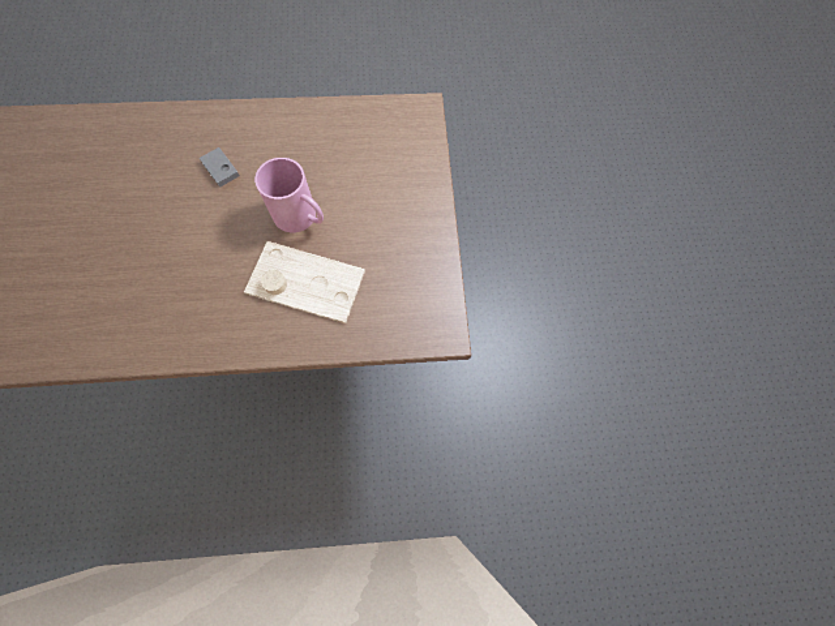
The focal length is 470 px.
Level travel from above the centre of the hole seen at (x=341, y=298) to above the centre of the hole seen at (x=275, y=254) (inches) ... 5.8
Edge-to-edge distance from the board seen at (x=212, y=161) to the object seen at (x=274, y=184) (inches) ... 3.8
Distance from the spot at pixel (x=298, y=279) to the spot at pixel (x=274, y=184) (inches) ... 7.0
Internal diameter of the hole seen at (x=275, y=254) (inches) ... 1.0
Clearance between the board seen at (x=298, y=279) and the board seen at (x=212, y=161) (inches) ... 6.2
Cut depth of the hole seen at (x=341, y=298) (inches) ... 0.3
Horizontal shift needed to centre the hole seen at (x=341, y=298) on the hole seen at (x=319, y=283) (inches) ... 1.9
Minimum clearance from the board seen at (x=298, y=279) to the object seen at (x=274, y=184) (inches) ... 1.2
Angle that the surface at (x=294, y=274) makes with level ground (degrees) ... 1
